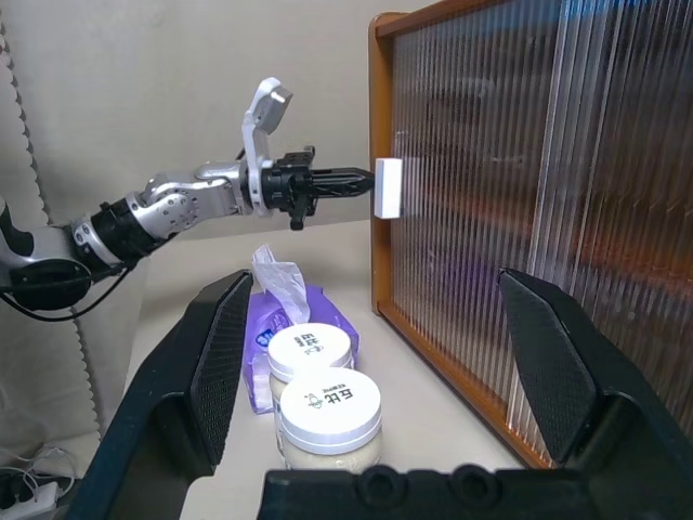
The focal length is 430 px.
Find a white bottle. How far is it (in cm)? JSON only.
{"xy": [330, 405], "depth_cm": 21.9}
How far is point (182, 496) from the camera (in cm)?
7.3
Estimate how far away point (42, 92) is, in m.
0.826
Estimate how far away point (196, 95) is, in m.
0.880
